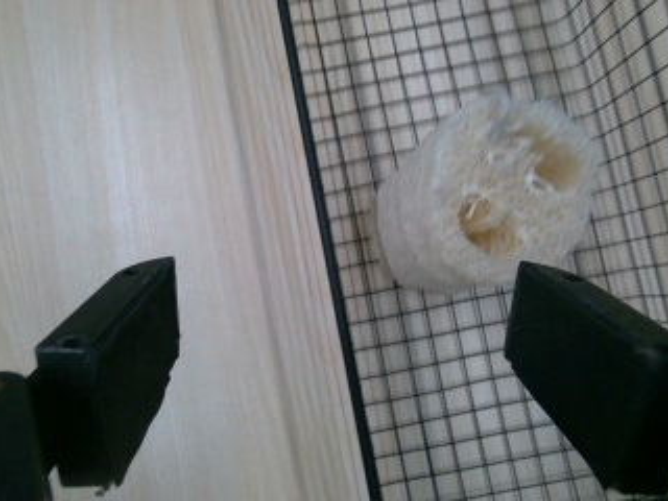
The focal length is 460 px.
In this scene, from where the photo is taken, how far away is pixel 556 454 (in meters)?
0.225

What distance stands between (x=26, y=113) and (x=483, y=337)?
0.858 ft

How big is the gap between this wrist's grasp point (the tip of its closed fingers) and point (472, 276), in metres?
0.058

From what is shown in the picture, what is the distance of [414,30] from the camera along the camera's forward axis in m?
0.239

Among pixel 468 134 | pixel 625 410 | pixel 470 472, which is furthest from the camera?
pixel 470 472

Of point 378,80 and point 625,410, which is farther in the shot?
point 378,80

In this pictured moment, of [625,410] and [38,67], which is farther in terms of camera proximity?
[38,67]

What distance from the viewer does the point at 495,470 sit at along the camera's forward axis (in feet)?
0.730

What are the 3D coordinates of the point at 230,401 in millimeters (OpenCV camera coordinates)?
(-51, 75, 220)

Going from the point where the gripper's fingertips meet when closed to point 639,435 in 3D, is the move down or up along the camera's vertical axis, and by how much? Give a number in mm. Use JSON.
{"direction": "down", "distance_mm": 20}

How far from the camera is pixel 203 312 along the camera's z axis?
222 millimetres

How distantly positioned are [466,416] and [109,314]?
0.196 m

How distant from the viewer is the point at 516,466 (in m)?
0.223

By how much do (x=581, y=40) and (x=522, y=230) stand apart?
150mm

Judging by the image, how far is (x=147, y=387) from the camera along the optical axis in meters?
0.077

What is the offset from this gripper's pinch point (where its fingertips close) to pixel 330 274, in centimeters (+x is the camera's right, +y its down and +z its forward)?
(-0.2, 0.6, 11.4)

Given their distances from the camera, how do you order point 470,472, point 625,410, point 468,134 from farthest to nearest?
point 470,472
point 468,134
point 625,410

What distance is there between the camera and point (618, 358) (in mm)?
70

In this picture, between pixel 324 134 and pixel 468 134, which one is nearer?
pixel 468 134

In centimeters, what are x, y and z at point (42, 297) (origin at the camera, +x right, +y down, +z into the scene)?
(-14.8, 2.4, 21.9)

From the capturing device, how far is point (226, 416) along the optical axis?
0.719 ft

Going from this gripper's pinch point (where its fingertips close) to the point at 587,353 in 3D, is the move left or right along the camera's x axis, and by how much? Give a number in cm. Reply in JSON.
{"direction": "right", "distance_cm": 4.1}

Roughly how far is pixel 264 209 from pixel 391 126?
0.078m

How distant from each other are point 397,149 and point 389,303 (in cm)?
7.8

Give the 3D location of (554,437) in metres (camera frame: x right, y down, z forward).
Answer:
(0.105, 0.090, 0.225)

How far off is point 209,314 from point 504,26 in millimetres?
211

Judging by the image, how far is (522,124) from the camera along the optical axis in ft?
0.481
